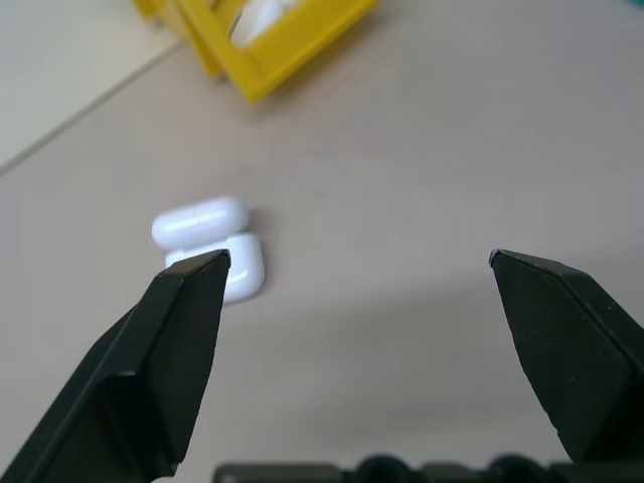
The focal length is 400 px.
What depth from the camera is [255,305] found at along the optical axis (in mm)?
195

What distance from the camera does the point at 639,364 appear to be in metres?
0.058

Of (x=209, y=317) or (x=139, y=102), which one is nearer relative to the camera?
(x=209, y=317)

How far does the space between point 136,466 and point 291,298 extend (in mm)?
130

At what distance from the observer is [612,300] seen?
0.070 m

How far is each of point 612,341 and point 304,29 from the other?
0.211m

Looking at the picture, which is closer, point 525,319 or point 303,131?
point 525,319

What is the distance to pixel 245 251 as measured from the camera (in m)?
0.201

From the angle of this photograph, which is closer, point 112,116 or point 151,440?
point 151,440

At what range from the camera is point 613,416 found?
0.203 feet

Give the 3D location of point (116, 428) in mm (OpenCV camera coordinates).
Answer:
(-32, 28, 60)

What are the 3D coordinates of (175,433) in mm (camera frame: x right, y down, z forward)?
(-25, 32, 67)

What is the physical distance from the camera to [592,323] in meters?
0.067

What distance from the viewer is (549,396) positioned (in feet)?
0.254

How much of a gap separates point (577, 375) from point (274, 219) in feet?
0.549

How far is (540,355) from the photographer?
81 mm

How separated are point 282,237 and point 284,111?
0.085 meters

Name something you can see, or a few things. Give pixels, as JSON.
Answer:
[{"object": "case", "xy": [211, 248]}]
